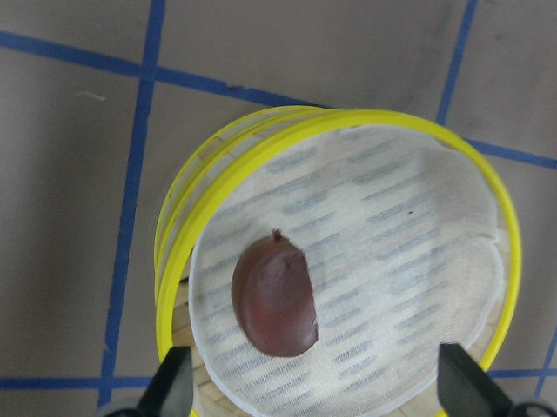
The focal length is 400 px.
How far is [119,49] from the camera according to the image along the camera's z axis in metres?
0.27

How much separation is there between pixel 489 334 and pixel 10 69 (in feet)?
1.18

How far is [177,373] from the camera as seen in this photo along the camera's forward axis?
0.13 meters

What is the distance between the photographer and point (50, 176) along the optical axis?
0.28 meters

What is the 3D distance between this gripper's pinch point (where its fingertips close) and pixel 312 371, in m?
0.12

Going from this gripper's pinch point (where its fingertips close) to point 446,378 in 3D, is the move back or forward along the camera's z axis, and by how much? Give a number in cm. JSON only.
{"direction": "back", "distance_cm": 2.2}

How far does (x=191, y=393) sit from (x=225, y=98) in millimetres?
217

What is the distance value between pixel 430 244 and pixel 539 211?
0.22m

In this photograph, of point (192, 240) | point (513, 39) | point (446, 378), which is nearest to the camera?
point (446, 378)

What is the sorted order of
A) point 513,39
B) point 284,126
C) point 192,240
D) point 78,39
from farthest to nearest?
point 513,39 > point 78,39 > point 284,126 > point 192,240

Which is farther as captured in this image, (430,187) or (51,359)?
(51,359)

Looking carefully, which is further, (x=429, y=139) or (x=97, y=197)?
(x=97, y=197)

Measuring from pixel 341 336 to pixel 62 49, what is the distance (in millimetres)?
267

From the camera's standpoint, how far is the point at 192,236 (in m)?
0.20

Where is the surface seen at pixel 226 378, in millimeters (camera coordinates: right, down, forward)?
(-34, 106, 249)

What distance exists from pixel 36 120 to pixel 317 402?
27.0cm

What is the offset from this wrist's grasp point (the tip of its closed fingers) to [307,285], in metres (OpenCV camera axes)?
(0.003, -0.013, 0.076)

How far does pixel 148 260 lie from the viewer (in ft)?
1.02

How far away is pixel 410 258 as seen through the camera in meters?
0.28

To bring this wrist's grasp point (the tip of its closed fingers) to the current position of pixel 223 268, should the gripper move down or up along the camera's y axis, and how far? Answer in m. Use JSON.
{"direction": "up", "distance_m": 0.023}

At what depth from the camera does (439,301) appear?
11.36 inches

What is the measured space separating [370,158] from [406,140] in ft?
0.08

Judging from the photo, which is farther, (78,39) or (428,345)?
(428,345)

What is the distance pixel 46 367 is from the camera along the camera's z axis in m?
0.30

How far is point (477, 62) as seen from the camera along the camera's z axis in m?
0.36

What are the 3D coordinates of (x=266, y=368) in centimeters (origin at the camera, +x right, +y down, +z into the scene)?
(-1.0, 10.5, 26.1)

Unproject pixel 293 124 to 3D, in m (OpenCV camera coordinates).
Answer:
(0.006, -0.043, 0.208)
